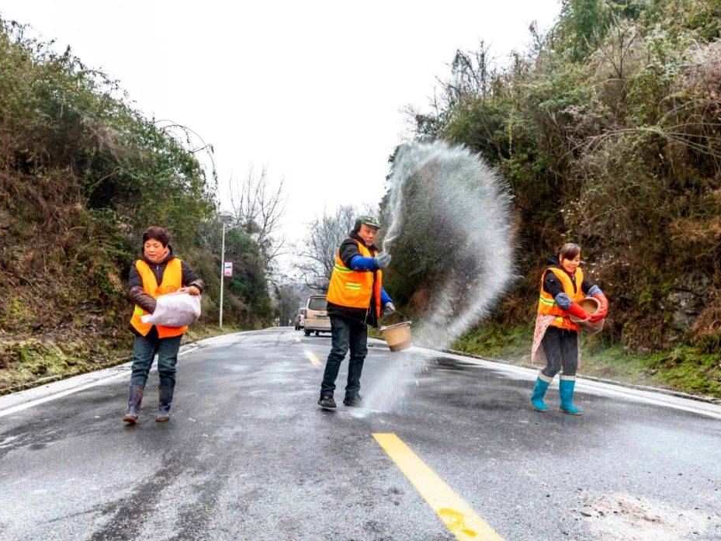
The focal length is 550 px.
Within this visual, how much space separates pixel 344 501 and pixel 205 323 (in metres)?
28.5

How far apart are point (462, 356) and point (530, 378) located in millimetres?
5289

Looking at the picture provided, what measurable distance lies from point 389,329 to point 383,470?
7.85 ft

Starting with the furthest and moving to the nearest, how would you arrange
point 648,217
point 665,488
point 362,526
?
1. point 648,217
2. point 665,488
3. point 362,526

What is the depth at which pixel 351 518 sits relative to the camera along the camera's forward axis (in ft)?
8.90

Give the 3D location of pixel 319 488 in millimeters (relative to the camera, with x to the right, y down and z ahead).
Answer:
(-235, 1247, 3124)

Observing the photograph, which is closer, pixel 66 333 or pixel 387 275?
pixel 66 333

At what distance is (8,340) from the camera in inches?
333

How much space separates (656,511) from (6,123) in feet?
43.8

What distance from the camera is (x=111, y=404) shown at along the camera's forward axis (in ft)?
19.5

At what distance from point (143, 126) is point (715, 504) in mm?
14492

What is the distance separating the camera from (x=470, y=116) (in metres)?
17.5

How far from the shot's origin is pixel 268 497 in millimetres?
2993

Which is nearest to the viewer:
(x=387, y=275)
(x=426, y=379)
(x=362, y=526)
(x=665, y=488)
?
(x=362, y=526)

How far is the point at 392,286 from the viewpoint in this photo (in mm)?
20666

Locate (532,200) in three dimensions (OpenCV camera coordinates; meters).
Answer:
(5.18, -2.10, 16.40)

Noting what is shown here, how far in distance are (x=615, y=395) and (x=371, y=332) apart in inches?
904

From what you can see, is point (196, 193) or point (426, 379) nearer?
point (426, 379)

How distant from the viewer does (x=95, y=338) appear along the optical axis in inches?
433

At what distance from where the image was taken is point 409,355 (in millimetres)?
13119

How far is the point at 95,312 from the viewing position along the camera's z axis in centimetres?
1176

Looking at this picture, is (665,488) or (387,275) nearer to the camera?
(665,488)

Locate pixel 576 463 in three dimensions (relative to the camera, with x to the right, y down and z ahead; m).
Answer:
(1.47, 1.31, 3.71)
